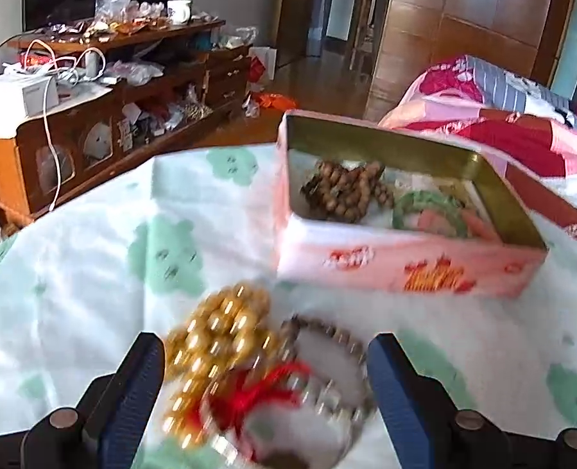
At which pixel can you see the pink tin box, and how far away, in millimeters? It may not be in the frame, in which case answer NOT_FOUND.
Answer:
(395, 260), 237 millimetres
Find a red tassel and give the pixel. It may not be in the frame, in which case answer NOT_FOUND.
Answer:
(253, 395)
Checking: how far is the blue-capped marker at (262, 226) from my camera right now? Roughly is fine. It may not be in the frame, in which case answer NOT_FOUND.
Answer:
NOT_FOUND
